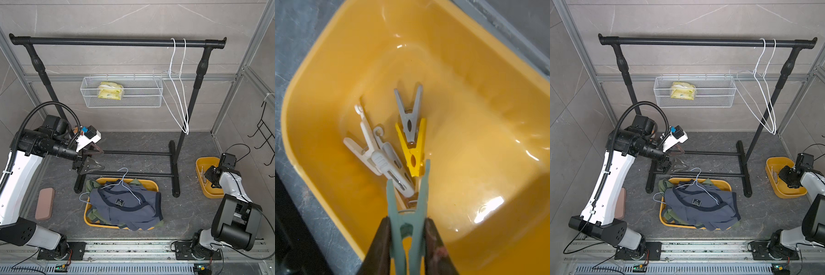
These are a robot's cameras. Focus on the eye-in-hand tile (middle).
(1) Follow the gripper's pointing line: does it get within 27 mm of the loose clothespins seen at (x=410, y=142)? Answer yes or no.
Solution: yes
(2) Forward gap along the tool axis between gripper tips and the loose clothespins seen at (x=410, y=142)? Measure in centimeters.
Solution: 7.8 cm
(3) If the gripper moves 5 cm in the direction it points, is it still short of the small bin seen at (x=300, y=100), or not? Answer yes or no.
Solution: yes
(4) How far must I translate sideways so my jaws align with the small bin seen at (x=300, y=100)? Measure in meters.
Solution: 0.101 m to the left
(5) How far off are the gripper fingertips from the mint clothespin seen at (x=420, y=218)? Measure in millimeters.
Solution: 8 mm
